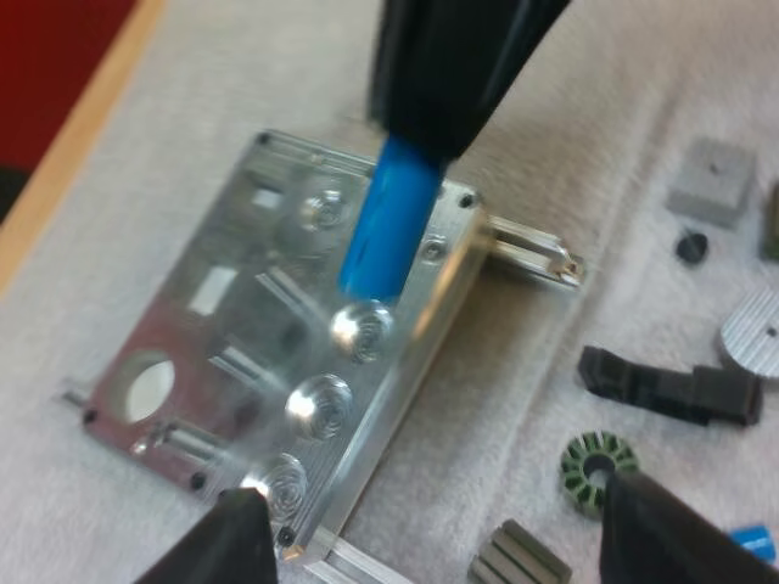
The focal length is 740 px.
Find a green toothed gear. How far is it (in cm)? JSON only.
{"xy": [590, 453], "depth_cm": 38.2}
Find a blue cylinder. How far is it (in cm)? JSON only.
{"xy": [407, 181], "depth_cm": 16.6}
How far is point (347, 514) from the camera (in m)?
0.42
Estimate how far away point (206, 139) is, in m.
0.60
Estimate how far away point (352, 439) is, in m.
0.40
